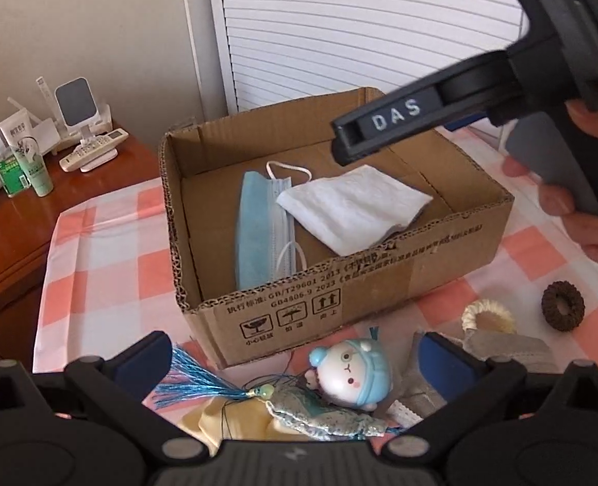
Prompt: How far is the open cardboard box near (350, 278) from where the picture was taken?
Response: 246mm

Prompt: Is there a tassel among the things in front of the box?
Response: Yes, there is a blue tassel in front of the box.

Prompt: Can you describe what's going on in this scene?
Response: A cardboard box holding a blue face mask and a folded white cloth sits on a pink-and-white checked tablecloth. Small items such as a round toy figure, a blue tassel and hair ties lie in front of it, with black gripper parts along the bottom edge. A hand holds a black device at the right, and a wooden surface with a few small items stands at the left.

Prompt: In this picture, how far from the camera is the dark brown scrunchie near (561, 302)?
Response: 277mm

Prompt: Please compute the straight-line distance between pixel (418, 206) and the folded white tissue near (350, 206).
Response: 64mm

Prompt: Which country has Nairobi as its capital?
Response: Kenya

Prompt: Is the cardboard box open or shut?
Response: Open at the top

